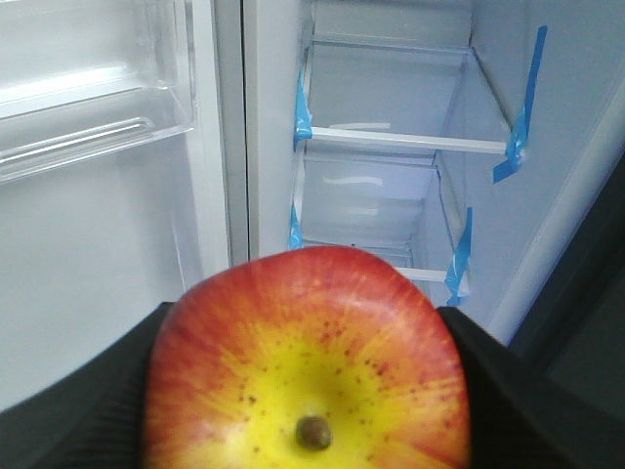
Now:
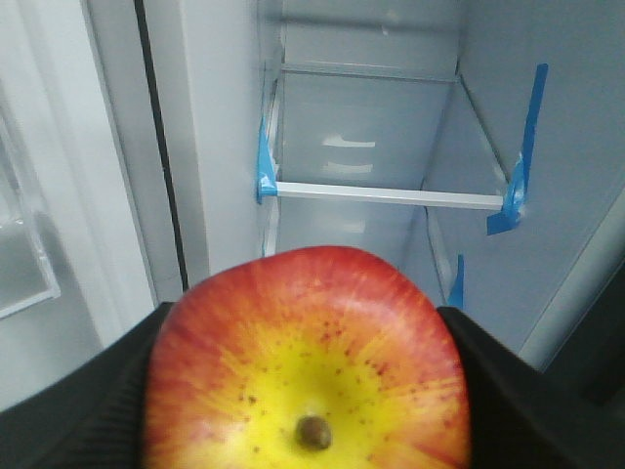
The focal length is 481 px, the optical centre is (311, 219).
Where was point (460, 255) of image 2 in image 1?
[469, 208]
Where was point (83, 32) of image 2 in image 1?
out of view
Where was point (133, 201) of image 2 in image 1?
[220, 104]
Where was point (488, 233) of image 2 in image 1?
[494, 181]
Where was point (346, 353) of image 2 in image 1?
moved
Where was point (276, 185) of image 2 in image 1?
[311, 129]
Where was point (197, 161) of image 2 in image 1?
[260, 86]
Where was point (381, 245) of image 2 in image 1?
[396, 210]
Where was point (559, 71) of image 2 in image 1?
[555, 31]
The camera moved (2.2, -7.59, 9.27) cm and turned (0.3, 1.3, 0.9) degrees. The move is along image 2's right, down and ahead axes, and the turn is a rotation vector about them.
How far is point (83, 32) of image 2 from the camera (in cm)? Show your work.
Same point in image 1: out of view, so can't triangulate
Estimated depth ≈ 20.3 cm
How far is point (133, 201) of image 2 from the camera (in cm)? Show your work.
Same point in image 1: (220, 104)
Lens distortion: small
Corrected for the turn = (220, 104) rotated by (-0.3, -1.3, -0.9) degrees = (207, 108)
Shift in y = 108 − 201 = -93 px
Pixels from centre = 108 − 219 = -111 px
Depth = (focal length × move down − pixels from centre × move ahead) / shift = (481 × (-7.59) − (-111) × 9.27) / (-93) = (-3650.79 − (-1028.97)) / (-93) = -2621.82 / (-93) = 28.2 cm
